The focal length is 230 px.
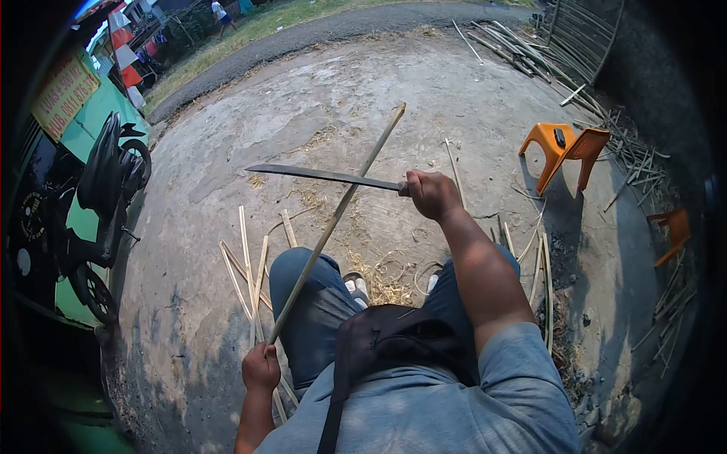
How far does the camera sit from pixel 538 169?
0.893 meters

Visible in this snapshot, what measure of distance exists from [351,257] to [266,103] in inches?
51.77

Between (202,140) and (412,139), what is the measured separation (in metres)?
1.443

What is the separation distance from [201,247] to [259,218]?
1.146 feet

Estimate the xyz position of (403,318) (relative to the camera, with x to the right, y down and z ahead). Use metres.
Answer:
(0.067, 0.152, 0.381)

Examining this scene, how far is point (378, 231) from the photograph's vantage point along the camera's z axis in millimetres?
894

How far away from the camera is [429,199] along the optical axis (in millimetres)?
408

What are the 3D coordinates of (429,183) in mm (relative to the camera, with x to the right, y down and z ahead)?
(118, -88, 408)

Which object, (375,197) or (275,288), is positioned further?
(375,197)

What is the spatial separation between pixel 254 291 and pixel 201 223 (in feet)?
1.702

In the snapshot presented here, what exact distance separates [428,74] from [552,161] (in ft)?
3.363

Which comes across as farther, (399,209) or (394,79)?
(394,79)

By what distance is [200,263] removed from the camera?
2.929 feet

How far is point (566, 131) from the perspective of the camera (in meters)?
0.711

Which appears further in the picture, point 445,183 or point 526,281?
point 526,281

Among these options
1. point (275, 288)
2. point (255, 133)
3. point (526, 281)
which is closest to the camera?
point (275, 288)

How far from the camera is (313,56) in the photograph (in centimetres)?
162.2

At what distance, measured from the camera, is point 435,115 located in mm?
1104

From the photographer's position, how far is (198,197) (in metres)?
1.054

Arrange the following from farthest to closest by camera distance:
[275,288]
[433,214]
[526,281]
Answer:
[526,281]
[275,288]
[433,214]

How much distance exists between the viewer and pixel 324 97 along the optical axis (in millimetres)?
1303

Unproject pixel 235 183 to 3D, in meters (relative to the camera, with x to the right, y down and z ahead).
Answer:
(-0.678, -0.250, 1.067)

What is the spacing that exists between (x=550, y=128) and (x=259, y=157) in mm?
1484
